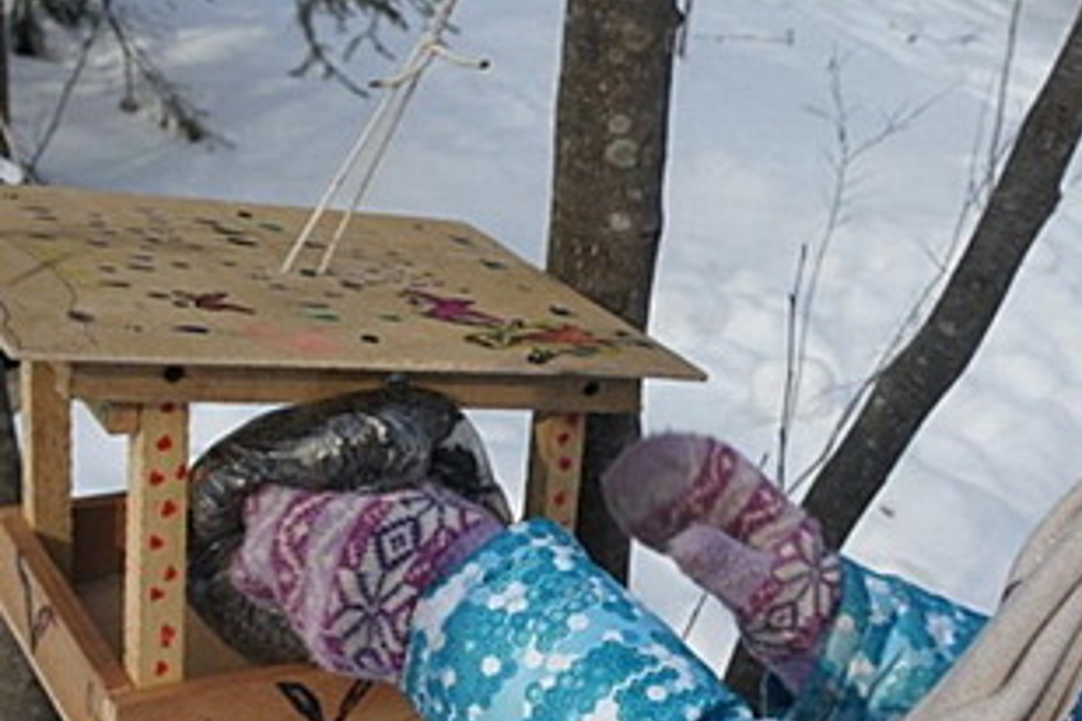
[request] Could a parallel gripper set to 4 centimetres close around the purple mitten @ [355, 565]?
[reply] no
[request] What would you say the width of the feeder post @ [155, 544] is?
[reply] The breadth of the feeder post @ [155, 544] is about 2.6 centimetres.
[request] How far away does the feeder post @ [155, 544] sit from the point where this was shot?
[reply] The distance from the camera to the feeder post @ [155, 544] comes out to 115.2 centimetres.
[request] Estimate the true distance between the purple mitten @ [355, 565] and the feeder post @ [155, 544].
[reply] Taking depth into account, the purple mitten @ [355, 565] and the feeder post @ [155, 544] are 11.9 centimetres apart.
